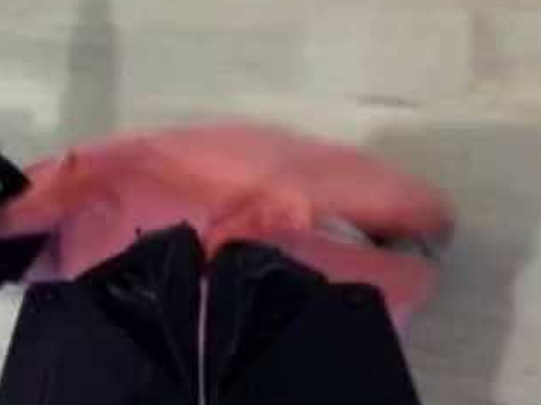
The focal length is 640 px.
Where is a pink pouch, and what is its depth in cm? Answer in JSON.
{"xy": [341, 188], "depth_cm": 25.8}
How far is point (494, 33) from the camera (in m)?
0.294
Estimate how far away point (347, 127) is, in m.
0.313
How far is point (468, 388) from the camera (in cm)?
29.6
